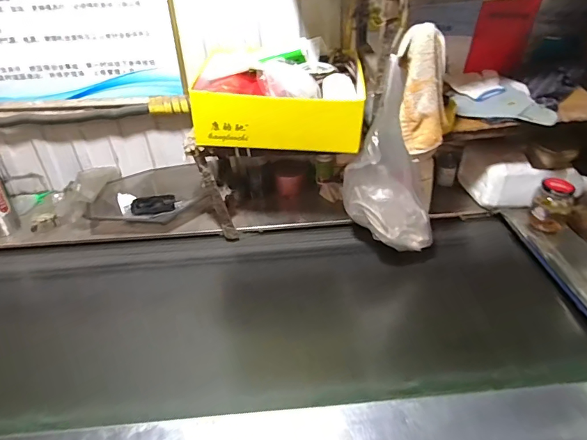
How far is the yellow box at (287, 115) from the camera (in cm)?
90.2
